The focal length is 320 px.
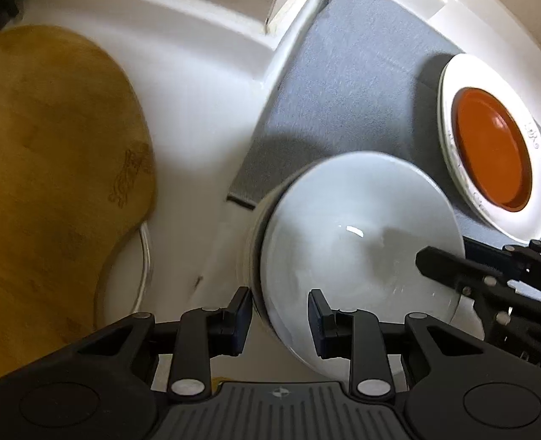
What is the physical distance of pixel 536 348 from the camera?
3.40 inches

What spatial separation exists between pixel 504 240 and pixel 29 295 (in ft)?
1.578

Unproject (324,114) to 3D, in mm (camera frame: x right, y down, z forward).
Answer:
(47, -92, 266)

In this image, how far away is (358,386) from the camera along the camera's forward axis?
61mm

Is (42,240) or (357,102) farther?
(357,102)

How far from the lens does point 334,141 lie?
26.5 centimetres

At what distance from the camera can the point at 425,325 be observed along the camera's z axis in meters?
0.085

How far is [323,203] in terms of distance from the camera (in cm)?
16.7

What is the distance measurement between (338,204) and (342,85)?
159 millimetres

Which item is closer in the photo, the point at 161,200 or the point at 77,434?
the point at 77,434

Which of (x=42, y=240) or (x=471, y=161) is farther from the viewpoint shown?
(x=471, y=161)

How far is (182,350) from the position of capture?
0.077 metres

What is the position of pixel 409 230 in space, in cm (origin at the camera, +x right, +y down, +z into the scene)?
(8.4, 0.6, 18.0)

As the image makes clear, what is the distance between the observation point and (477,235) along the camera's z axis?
29.0 cm

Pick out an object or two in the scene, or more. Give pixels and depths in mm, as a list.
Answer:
- grey mat [352, 82]: 278 mm
- wooden cutting board [31, 175]: 207 mm

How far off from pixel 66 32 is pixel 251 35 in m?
0.187

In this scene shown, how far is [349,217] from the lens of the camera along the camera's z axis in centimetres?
17.8

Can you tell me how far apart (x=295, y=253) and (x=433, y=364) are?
0.325 ft
